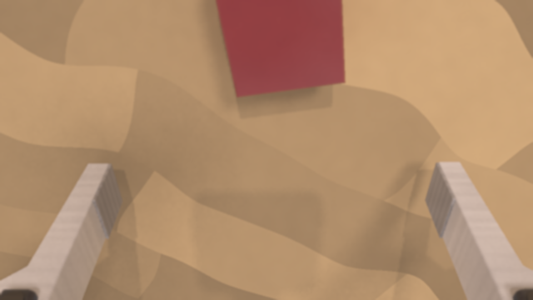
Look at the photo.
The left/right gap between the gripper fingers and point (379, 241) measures 1.6 inches right.
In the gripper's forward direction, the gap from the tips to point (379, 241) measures 0.5 inches.
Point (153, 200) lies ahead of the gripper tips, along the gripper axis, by 0.4 inches.
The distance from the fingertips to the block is 1.8 inches.
